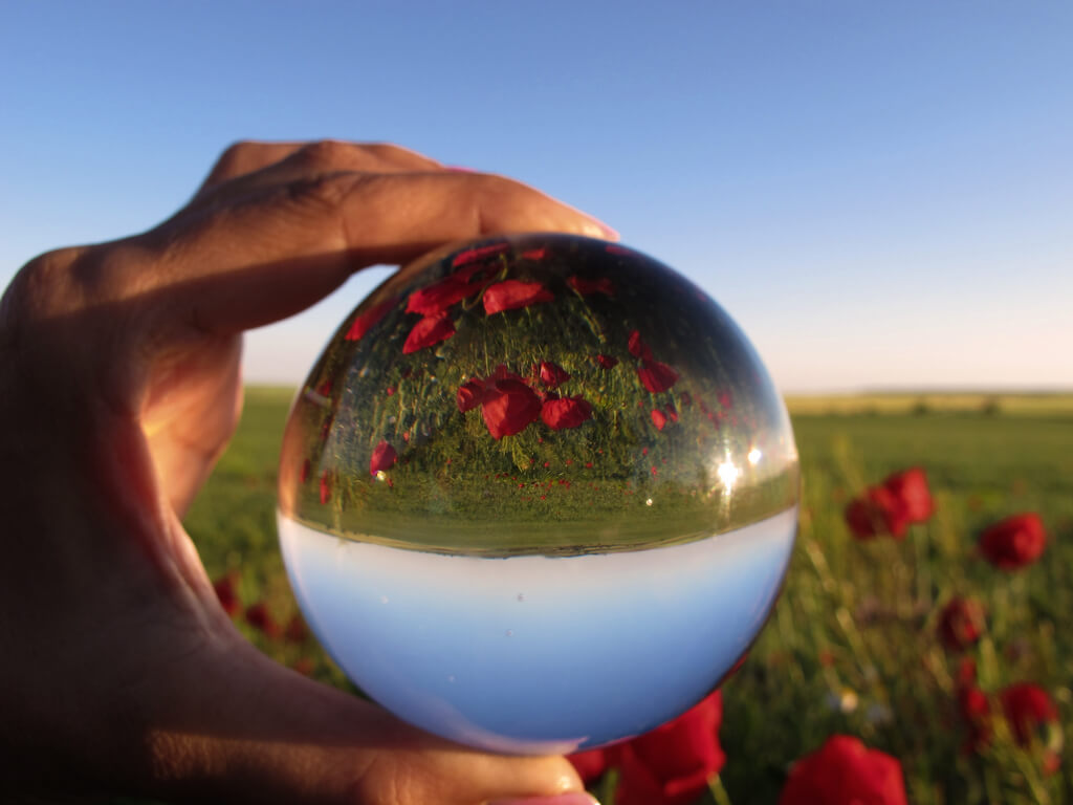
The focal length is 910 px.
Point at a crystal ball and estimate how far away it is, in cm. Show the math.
Location: (537, 492)
Edge pixels: (335, 659), (739, 328)
Apparent size = √((739 − 335)² + (659 − 328)²) = 522 px
True size ≈ 8.0 cm
Distance from the camera = focal length × true size / apparent size = 910 × 8.0 / 522 = 13.9 cm
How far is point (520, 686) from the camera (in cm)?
13.8
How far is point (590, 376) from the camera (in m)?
0.134
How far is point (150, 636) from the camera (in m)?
0.174
